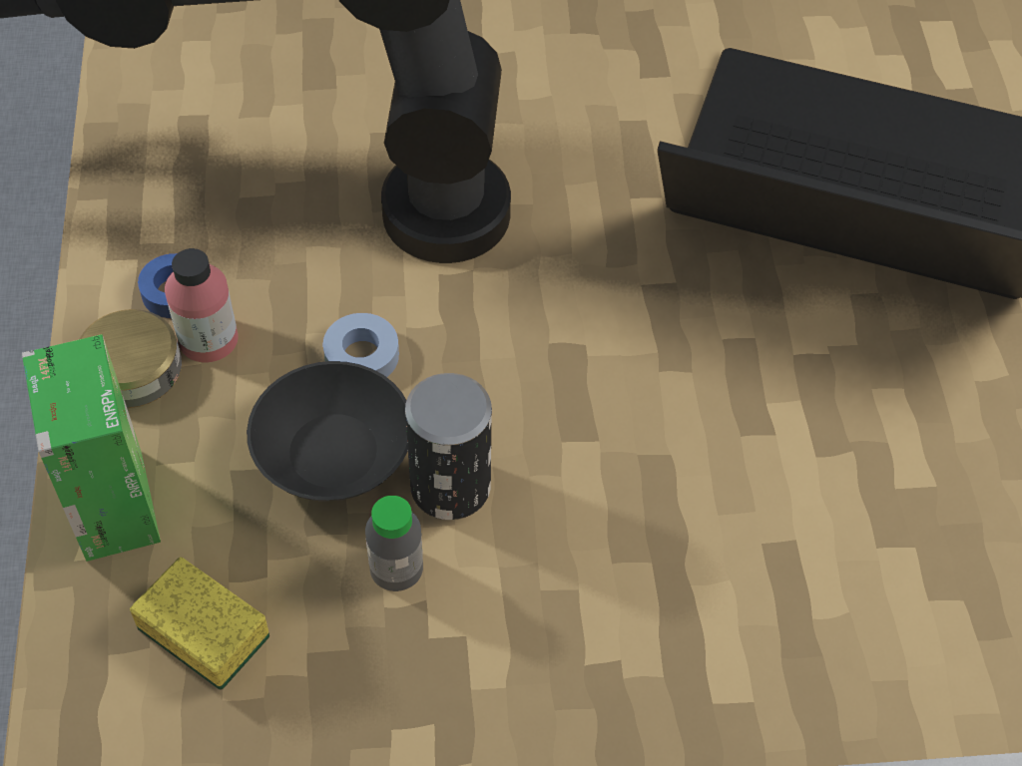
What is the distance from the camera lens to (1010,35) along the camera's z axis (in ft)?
5.235

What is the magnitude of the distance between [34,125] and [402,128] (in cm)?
160.9

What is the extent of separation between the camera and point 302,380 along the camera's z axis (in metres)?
1.295

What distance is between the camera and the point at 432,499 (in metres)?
1.226

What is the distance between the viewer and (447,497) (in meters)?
1.218

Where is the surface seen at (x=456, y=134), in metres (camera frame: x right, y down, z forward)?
(-0.045, -0.207, 1.278)

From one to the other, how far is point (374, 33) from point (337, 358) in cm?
42.7

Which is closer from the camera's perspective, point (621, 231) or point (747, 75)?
point (621, 231)

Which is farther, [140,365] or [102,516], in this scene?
[140,365]

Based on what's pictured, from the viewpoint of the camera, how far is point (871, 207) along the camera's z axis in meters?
1.225

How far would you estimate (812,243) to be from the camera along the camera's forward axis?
141.5 cm

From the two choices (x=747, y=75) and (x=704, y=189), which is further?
(x=747, y=75)

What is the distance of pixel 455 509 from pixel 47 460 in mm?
320

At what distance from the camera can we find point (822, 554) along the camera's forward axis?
1.241m

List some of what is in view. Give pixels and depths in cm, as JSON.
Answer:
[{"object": "can", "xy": [140, 353], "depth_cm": 129.9}, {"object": "sponge", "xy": [200, 622], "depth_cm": 115.8}]

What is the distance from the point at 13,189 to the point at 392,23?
160.2cm

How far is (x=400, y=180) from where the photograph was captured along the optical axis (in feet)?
4.651

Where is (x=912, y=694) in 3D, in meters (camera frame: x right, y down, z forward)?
(0.307, 0.238, 1.173)
